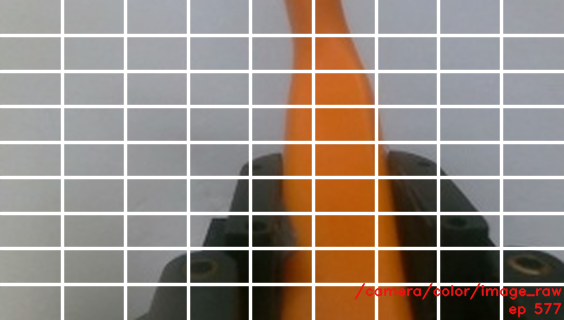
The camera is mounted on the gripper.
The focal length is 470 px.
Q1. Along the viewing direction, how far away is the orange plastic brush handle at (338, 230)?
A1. 8.5 cm

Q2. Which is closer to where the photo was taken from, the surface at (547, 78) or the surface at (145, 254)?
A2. the surface at (145, 254)

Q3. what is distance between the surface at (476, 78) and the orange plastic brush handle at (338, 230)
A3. 16.9 cm

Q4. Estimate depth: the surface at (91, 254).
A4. 15.5 cm

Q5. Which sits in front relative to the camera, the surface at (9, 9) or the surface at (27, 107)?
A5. the surface at (27, 107)

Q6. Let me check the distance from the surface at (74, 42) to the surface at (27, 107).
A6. 4.6 cm

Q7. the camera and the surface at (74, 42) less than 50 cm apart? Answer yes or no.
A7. yes

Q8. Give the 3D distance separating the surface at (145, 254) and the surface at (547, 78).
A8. 20.0 cm

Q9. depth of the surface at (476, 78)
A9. 22.3 cm

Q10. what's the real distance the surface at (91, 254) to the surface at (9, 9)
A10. 16.2 cm

